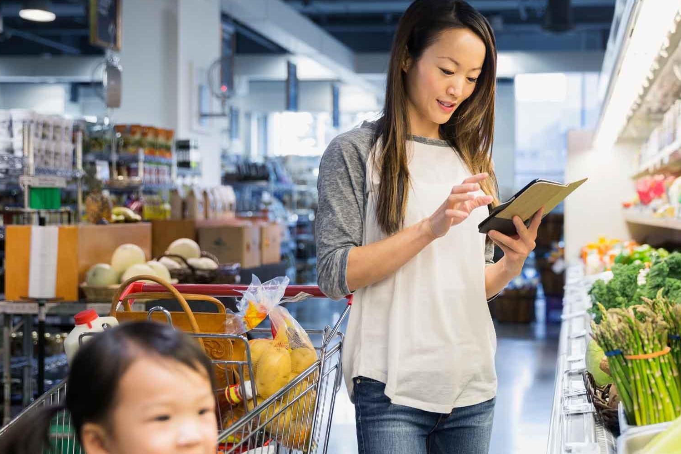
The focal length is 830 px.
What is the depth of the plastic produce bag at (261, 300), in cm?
193.4
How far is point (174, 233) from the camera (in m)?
6.094
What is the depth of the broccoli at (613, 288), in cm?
300.6
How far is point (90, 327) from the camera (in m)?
1.865
